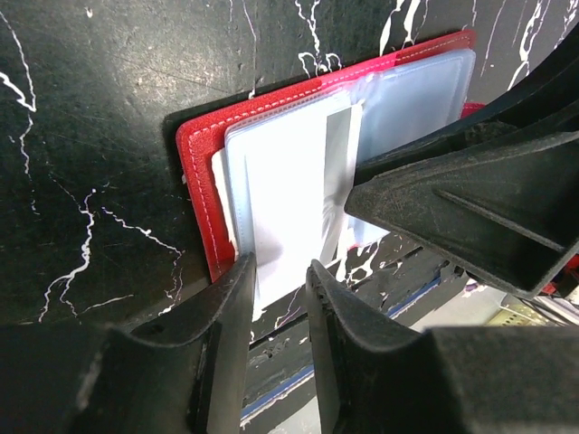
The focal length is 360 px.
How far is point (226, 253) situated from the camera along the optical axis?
0.14 meters

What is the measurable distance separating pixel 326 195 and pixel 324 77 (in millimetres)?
48

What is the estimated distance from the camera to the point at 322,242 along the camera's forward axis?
6.73 inches

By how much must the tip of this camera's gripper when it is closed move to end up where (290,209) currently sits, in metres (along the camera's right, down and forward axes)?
(0.005, -0.023, -0.004)

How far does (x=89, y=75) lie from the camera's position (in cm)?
8.8

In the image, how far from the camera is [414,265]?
29.9cm

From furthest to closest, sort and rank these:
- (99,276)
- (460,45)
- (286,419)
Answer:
(286,419)
(460,45)
(99,276)

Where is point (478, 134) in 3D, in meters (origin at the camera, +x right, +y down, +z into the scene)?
(0.082, -0.036, 0.148)

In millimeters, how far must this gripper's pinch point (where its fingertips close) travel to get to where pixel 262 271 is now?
11

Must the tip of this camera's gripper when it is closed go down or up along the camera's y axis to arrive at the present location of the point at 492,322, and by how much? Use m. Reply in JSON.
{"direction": "down", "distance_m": 0.188}

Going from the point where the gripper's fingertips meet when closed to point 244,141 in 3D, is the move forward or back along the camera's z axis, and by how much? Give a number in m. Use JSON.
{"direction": "back", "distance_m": 0.033}

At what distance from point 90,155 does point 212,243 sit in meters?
0.05

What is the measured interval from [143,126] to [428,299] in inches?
13.57

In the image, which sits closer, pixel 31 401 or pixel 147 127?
pixel 31 401

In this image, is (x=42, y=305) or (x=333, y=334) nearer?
(x=333, y=334)

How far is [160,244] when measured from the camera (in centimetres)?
12.7

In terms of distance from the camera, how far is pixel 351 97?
0.455 feet

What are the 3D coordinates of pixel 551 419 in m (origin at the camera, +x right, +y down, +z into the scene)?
(0.022, 0.016, 0.029)

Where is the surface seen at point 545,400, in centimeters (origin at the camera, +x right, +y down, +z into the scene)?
(2.2, 1.5, 3.0)

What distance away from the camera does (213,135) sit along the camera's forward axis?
11.3 cm

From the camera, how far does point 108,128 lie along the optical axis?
97 millimetres

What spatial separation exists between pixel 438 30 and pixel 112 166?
0.15m

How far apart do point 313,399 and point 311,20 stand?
29.7 centimetres

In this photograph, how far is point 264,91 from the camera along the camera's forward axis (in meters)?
0.12

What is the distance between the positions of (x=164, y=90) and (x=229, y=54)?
2.3 centimetres

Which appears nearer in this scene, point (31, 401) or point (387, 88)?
point (31, 401)

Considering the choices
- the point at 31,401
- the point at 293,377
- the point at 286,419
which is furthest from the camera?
the point at 286,419
